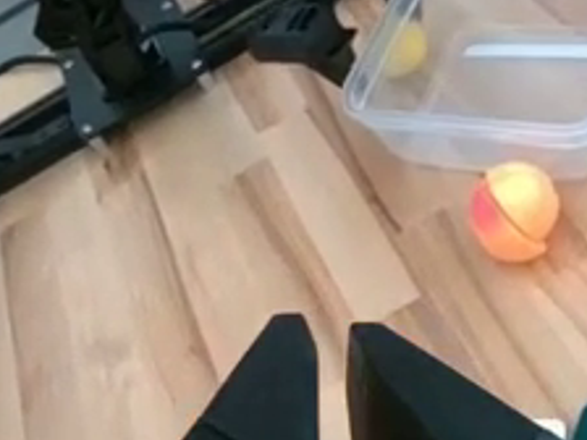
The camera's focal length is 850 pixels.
viewer distance to the surface at (397, 229) (millimeters):
556
viewer distance to the surface at (457, 142) (millimeters):
498
viewer distance to the surface at (549, 95) (millimeters):
576
